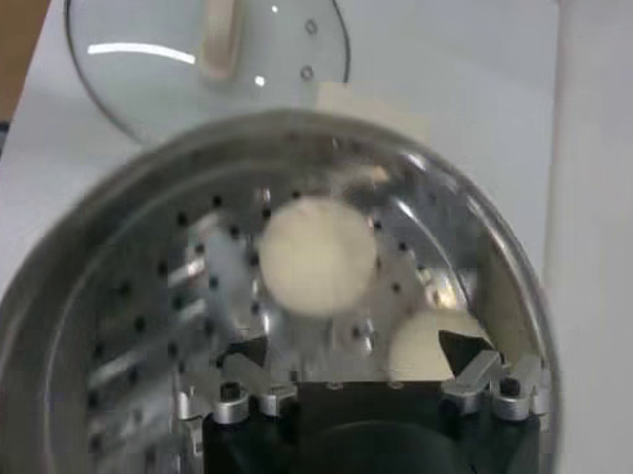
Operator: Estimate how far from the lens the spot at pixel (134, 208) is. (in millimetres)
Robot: About 250mm
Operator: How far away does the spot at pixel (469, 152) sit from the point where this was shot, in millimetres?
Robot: About 510mm
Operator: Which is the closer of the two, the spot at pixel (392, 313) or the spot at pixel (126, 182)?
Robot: The spot at pixel (126, 182)
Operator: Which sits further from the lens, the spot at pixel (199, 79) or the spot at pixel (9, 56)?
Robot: The spot at pixel (9, 56)
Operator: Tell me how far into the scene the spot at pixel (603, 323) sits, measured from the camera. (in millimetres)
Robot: About 441mm
